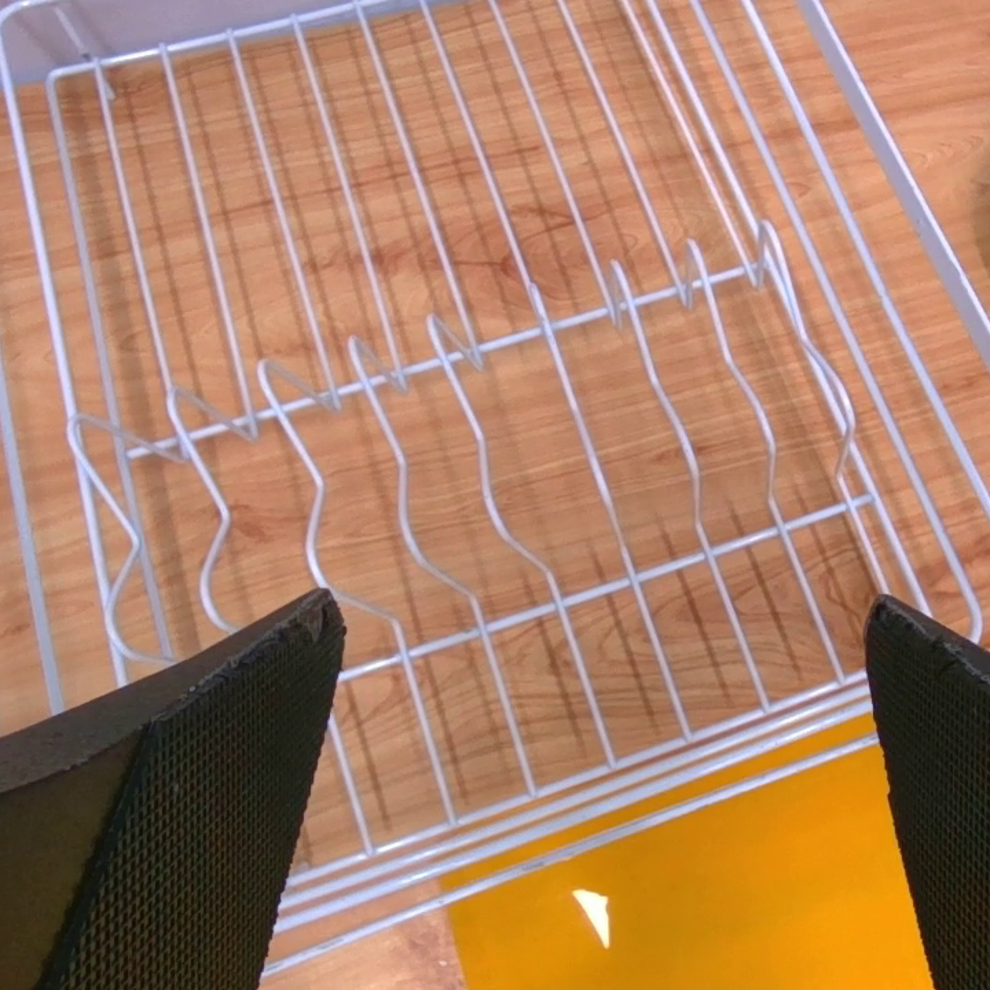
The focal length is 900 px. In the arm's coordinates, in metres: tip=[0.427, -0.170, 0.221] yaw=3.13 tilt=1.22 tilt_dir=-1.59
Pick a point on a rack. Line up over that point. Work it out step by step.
Rack: at (462, 376)
Where the gripper would land: (585, 736)
Gap right in the image ≈ -0.056 m
Gap up in the image ≈ 0.149 m
Image right, in the arm's axes = (cos(yaw), sin(yaw)) = (cos(3.13), sin(3.13)) = (-1.000, 0.012)
Image up, in the arm's axes = (-sin(yaw), cos(yaw)) = (-0.012, -1.000)
Move = gap right × image right + gap up × image up = -0.056 × (-1.000, 0.012) + 0.149 × (-0.012, -1.000) = (0.054, -0.150) m
Target = tip + move = (0.427, -0.170) + (0.054, -0.150) = (0.481, -0.320) m
Length of the move = √(0.054² + (-0.150)²) = 0.159 m
Lined up already (within 0.02 m)? 0.159 ≥ 0.02, so no
